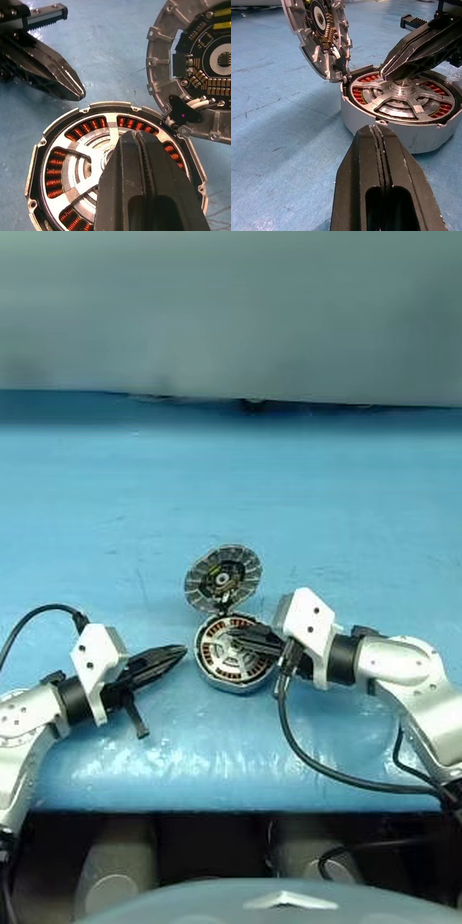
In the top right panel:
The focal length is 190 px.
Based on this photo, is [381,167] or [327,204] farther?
[327,204]

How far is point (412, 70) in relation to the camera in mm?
136

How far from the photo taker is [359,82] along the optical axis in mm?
155

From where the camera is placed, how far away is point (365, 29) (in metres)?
0.432

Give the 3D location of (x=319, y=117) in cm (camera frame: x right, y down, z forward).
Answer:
(-2.3, 0.1, 16.2)

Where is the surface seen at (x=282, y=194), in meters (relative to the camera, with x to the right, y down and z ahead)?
(-0.035, 0.043, 0.106)

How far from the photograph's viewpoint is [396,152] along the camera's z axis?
0.071 m

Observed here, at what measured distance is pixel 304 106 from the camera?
0.174m

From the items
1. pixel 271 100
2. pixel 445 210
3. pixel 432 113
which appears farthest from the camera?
pixel 271 100

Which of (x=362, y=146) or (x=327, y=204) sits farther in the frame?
(x=327, y=204)

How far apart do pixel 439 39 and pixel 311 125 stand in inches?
4.58

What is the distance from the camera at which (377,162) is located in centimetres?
6.7

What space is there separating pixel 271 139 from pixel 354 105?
0.066 metres

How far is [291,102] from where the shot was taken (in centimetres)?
17.9

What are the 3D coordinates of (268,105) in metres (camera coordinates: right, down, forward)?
(-0.070, -0.009, 0.174)

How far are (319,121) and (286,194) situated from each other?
0.066 metres

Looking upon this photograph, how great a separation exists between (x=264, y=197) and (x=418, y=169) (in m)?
0.083

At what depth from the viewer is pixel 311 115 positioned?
16.4 cm

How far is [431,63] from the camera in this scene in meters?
0.138

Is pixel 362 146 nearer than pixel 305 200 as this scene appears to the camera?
Yes

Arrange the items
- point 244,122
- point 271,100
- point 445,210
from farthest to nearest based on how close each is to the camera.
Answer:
point 271,100 → point 244,122 → point 445,210

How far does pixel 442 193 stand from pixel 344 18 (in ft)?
0.511

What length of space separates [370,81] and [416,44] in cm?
4.4
